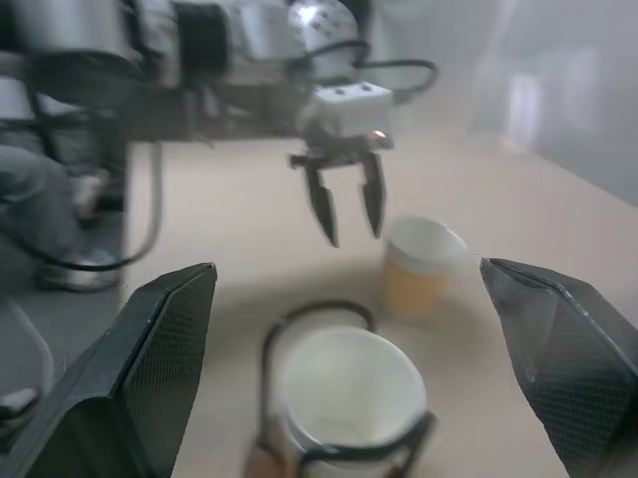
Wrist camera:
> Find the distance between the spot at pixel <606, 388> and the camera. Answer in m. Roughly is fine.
That's 0.06 m.
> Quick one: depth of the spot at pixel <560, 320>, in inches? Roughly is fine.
It's 3 in away.
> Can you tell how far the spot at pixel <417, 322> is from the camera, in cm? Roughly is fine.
39 cm from the camera.
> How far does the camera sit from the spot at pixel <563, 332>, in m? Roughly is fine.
The camera is 0.07 m from the spot at pixel <563, 332>.
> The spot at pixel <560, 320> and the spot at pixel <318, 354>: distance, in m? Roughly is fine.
That's roughly 0.17 m.
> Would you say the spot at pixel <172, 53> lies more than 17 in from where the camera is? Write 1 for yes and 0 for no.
0
